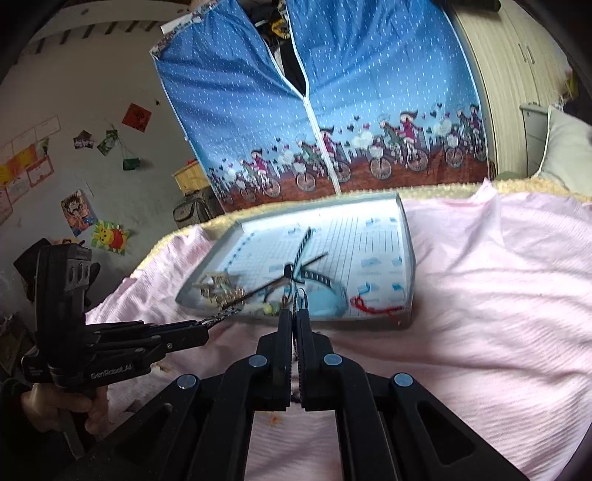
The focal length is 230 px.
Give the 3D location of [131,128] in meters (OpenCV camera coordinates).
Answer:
(-1.735, -1.397, 1.684)

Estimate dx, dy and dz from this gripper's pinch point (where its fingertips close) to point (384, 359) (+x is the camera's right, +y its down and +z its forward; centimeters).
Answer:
(8.2, 5.4, 4.8)

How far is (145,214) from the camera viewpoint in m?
1.942

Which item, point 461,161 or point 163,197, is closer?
point 461,161

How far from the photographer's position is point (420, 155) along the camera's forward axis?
771mm

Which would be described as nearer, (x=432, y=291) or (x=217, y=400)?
(x=217, y=400)

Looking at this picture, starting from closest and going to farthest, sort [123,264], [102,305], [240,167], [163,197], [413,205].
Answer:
[413,205], [102,305], [240,167], [123,264], [163,197]

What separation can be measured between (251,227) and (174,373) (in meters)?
0.342

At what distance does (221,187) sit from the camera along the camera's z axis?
1.288 metres

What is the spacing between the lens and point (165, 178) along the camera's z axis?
2142 millimetres

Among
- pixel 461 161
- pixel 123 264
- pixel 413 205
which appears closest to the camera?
pixel 413 205

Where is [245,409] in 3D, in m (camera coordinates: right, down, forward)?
(-0.014, 0.044, 0.055)

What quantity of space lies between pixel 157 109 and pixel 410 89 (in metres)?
2.696

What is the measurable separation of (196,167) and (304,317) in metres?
1.656

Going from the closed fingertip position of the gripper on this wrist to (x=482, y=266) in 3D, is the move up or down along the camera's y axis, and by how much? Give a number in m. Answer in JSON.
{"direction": "up", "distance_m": 0.027}

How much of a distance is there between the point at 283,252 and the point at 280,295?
0.099 m

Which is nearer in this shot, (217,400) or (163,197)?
(217,400)

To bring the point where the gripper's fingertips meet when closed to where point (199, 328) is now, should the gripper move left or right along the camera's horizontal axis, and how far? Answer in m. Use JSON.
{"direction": "left", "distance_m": 0.083}

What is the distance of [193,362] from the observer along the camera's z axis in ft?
0.831

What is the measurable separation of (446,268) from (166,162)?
8.977 ft

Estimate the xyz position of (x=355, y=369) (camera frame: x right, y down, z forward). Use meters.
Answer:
(0.022, 0.039, 0.070)

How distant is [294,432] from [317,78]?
1.094 meters

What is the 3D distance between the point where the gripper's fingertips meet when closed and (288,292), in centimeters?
17.6

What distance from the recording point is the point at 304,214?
17.32 inches

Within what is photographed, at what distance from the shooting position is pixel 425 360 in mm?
156

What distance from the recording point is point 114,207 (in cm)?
163.1

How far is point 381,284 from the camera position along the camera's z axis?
10.16 inches
